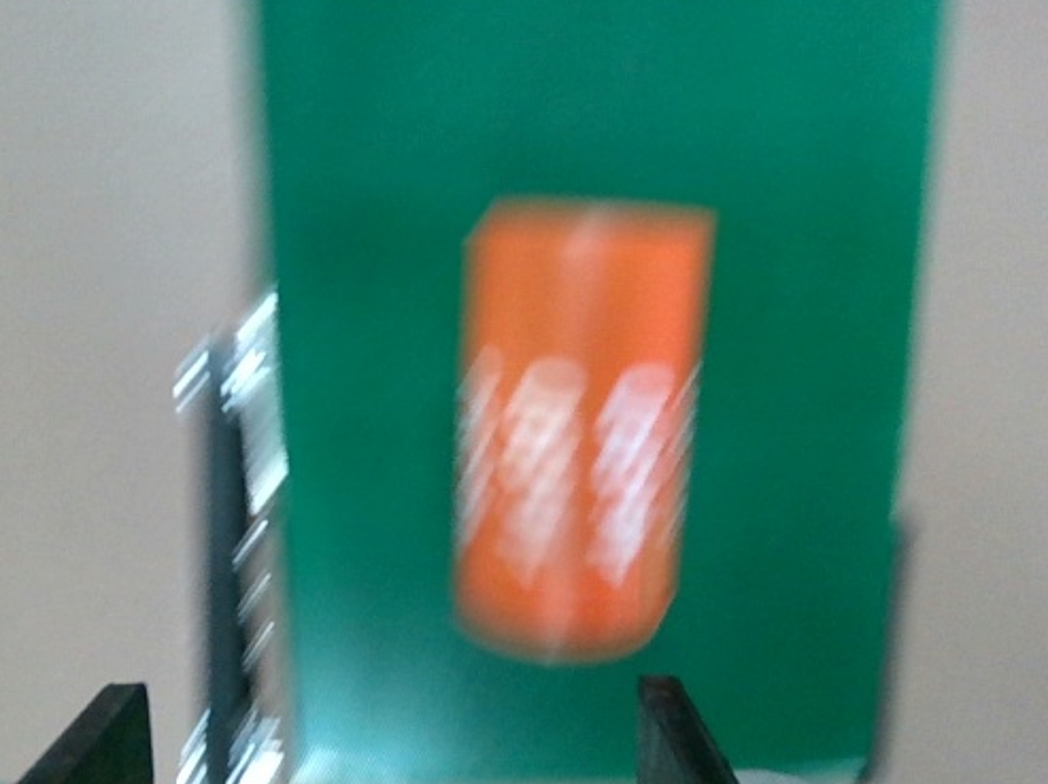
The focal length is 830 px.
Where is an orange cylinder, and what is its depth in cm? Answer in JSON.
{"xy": [587, 292], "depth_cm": 17.2}
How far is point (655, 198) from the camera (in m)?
0.178
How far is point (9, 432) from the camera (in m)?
0.262
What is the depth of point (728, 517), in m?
0.195
